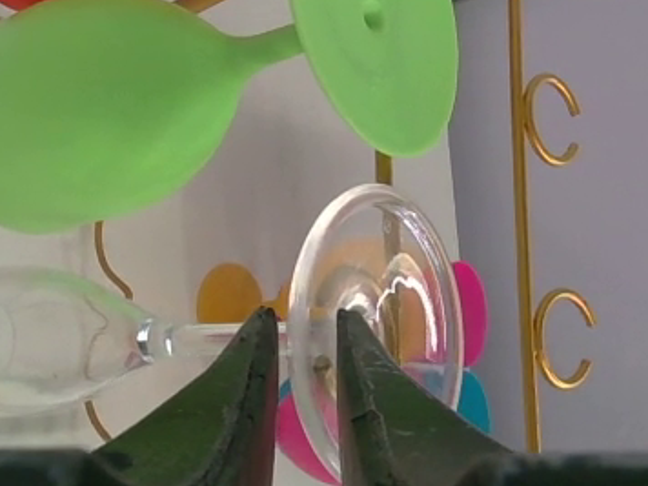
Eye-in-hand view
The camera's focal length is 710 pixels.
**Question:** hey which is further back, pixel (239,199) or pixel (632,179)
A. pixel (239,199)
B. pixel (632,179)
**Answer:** B

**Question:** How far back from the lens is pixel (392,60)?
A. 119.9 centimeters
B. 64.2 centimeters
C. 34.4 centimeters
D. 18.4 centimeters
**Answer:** D

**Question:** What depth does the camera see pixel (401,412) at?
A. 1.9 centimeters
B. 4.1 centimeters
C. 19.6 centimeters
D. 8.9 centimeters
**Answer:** D

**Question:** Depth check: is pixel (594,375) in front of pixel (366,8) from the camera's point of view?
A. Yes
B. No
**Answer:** B

